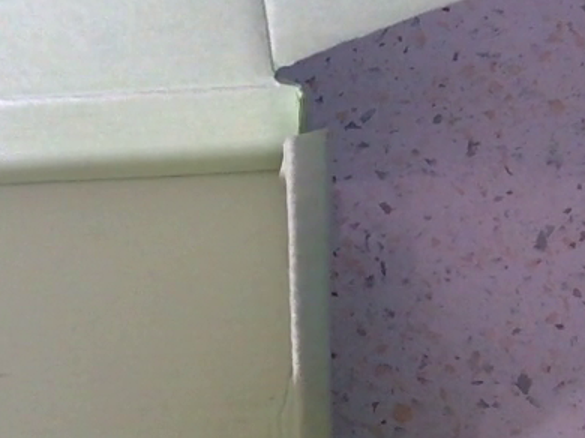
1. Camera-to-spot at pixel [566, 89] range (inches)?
About 5.1 inches
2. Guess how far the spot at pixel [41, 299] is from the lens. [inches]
About 5.0 inches
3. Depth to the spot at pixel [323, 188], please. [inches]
About 3.3 inches
